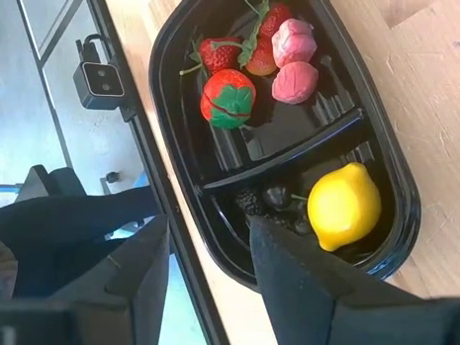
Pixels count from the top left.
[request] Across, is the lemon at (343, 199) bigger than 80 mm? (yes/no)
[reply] no
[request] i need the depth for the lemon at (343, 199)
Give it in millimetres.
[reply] 196 mm
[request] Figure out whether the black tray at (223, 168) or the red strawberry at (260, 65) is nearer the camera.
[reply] the red strawberry
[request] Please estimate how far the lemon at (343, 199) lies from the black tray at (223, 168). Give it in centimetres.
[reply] 11.3 cm
